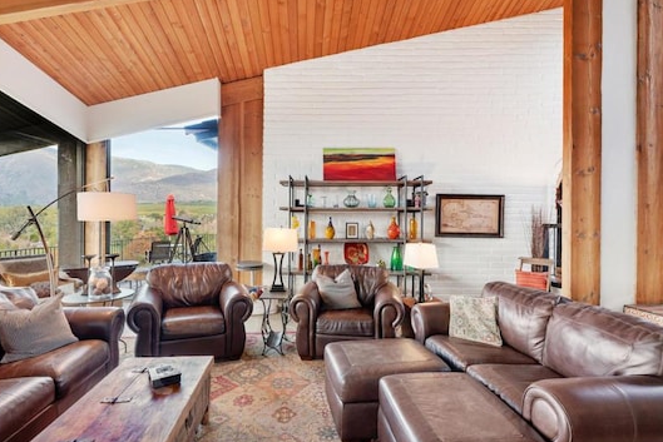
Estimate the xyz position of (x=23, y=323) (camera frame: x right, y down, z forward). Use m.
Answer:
(-1.92, 0.64, 2.11)

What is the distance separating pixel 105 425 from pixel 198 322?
1591 millimetres

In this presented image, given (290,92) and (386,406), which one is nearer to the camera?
(386,406)

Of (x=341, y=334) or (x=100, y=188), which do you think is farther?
(x=100, y=188)

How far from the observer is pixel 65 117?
416 centimetres

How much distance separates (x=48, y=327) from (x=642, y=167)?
4260 millimetres

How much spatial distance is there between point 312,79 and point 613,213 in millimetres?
3646

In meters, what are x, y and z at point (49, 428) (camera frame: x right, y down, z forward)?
(-1.13, 0.83, 1.36)

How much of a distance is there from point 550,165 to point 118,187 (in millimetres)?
6051

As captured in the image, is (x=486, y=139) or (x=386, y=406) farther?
(x=486, y=139)

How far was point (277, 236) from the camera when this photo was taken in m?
3.41

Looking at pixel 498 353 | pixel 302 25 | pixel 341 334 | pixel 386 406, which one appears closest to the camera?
pixel 386 406

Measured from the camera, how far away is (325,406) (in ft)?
7.78

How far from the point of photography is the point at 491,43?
4.77m

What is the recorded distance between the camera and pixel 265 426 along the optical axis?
2128mm

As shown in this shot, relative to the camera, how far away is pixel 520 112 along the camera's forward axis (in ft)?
15.8

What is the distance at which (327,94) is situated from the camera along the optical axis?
15.5 feet

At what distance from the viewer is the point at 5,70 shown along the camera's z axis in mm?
3260

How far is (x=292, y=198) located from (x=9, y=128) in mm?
3182

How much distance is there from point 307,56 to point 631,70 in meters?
3.40

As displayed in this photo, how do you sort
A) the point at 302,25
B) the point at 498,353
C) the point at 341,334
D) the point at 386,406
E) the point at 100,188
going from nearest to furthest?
the point at 386,406
the point at 498,353
the point at 341,334
the point at 302,25
the point at 100,188

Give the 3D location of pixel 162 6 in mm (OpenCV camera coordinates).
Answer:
(-1596, -2017, 3228)

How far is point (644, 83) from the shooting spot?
8.53 feet
